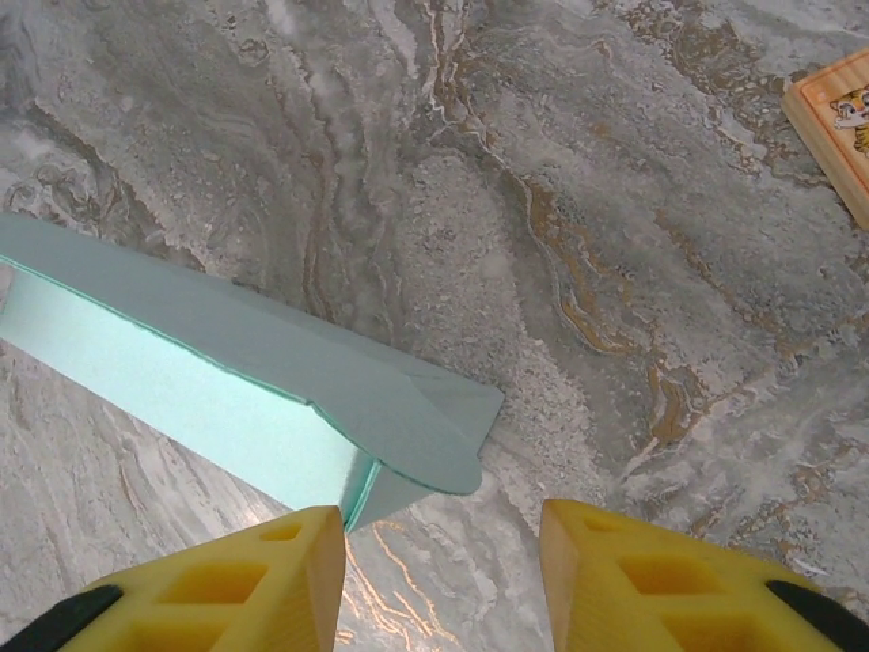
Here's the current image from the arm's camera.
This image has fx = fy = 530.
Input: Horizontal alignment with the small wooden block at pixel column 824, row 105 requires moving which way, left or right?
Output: Right.
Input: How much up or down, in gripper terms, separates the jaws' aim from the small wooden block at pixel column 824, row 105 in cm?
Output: 6.3 cm up.
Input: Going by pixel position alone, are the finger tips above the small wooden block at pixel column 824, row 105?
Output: No.
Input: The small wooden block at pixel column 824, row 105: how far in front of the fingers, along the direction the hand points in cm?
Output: 13.7 cm.
